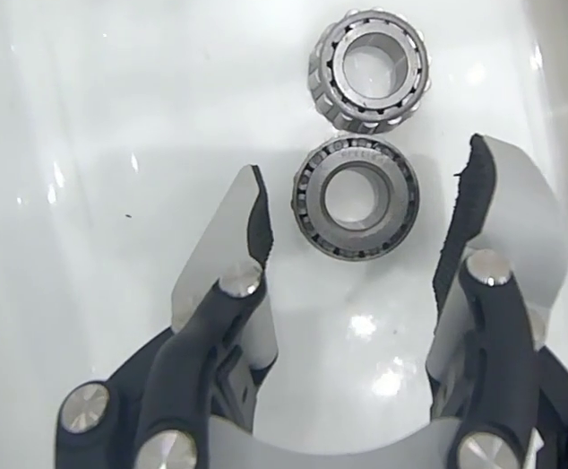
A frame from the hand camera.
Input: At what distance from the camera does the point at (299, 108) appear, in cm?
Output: The camera is 13.7 centimeters from the point at (299, 108).
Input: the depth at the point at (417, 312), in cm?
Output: 14.6 centimeters from the camera.
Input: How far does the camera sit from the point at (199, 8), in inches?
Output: The camera is 5.2 inches from the point at (199, 8).
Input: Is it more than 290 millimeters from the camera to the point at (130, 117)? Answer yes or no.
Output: no
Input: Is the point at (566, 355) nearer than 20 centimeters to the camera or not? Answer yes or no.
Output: yes
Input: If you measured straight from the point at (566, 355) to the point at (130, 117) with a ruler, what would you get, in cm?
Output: Roughly 17.0 centimeters.
